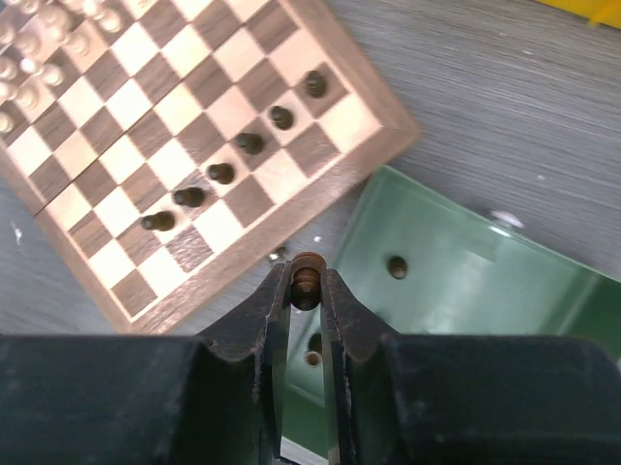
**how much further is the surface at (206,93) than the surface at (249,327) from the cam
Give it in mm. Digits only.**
196

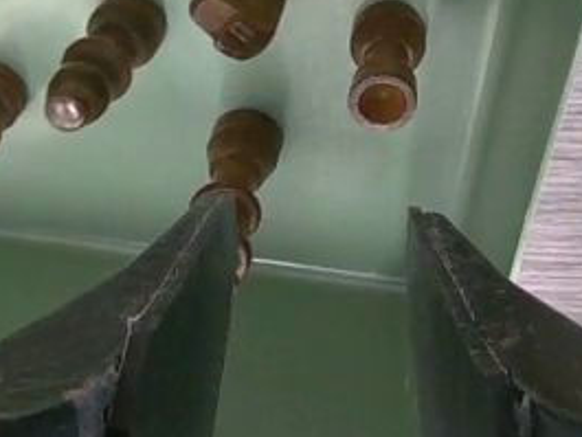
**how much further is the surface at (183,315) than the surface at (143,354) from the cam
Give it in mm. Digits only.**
20

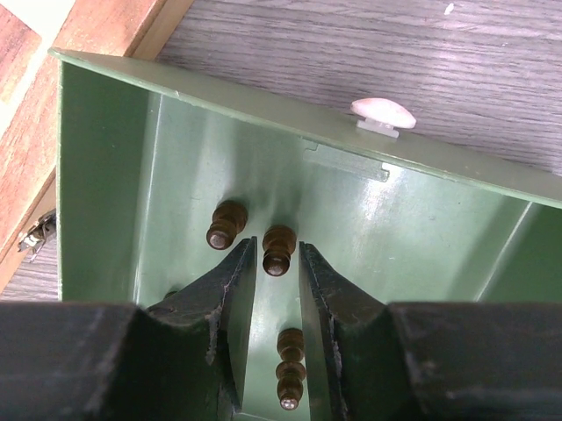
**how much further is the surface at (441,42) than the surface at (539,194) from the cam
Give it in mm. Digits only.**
47

